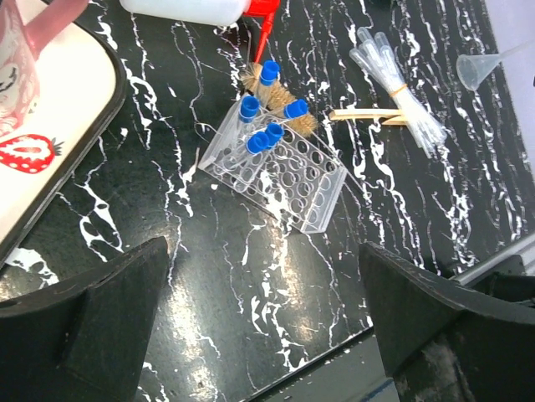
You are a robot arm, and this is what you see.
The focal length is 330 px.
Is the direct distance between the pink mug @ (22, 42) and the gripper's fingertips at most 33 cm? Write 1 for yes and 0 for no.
1
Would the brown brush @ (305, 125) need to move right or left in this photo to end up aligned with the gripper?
Left
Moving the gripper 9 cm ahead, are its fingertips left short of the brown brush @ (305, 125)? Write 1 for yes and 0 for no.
1
